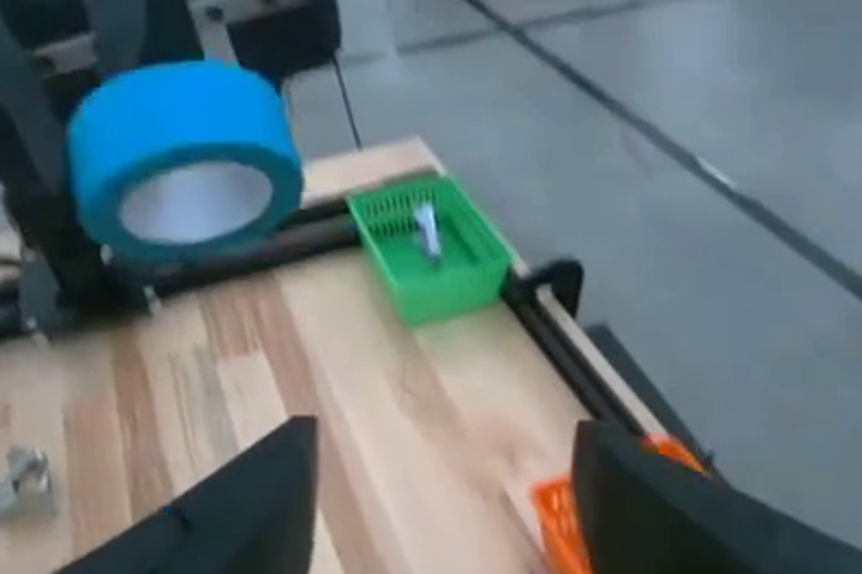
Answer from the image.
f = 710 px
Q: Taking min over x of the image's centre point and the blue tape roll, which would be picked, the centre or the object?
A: The object.
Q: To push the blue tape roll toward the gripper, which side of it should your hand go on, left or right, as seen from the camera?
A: Left.
